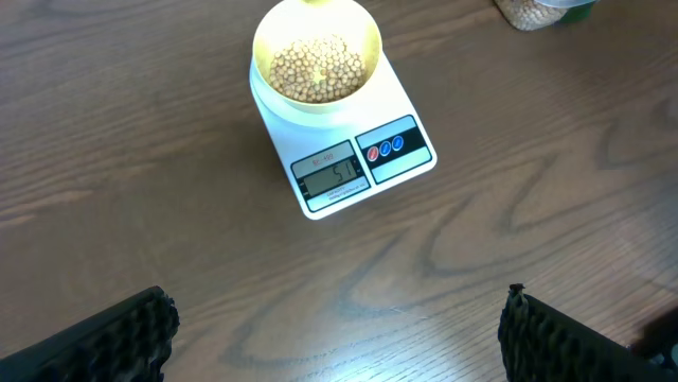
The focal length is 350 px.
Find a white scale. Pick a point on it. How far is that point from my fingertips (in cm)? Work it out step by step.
Where the fingertips would meet: at (338, 313), depth ~ 9.5 cm
White scale: at (354, 150), depth ~ 35.7 cm
Ahead = object depth - fingertip depth = 35.7 - 9.5 = 26.2 cm
Right of the fingertips ~ 1.4 cm
Down from the fingertips ~ -7.6 cm
Total distance = sqrt(ahead**2 + right**2 + down**2) = sqrt(26.2**2 + 1.4**2 + (-7.6)**2) = 27.3 cm
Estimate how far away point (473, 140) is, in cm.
38.4
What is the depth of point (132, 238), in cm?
35.0
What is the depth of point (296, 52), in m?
0.351
